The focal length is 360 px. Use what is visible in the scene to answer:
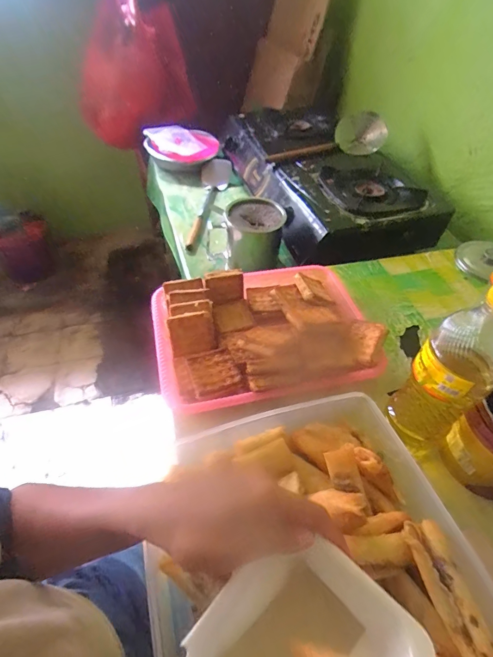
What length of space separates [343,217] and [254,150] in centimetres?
42.7

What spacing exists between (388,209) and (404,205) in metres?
0.052

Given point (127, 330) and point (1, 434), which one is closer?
point (1, 434)

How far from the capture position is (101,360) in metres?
1.493

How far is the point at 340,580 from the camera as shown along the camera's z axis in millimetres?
265

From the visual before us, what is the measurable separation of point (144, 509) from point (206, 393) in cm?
20.6

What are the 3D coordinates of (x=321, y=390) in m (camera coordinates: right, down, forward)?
(0.100, 0.082, 0.474)

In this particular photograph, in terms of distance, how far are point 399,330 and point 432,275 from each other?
0.589 ft

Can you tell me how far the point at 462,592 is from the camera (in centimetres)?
30.9

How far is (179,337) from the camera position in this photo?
529mm

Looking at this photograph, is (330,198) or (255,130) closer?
(330,198)

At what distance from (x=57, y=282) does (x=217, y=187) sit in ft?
3.569

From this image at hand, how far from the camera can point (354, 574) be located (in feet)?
0.872

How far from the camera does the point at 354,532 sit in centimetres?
33.6

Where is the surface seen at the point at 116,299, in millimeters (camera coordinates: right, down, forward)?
(-657, -149, 1805)

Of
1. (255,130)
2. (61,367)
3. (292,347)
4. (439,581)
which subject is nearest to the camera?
(439,581)

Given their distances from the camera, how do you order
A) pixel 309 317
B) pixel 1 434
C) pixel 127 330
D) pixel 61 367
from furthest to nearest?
pixel 127 330 → pixel 61 367 → pixel 1 434 → pixel 309 317

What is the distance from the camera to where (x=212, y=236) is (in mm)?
899

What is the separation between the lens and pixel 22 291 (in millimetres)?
1677

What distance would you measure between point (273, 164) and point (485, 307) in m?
0.762

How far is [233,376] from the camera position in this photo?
48.6cm

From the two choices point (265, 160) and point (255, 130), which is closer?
point (265, 160)

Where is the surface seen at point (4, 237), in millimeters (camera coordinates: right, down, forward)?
(-1129, -426, 1663)
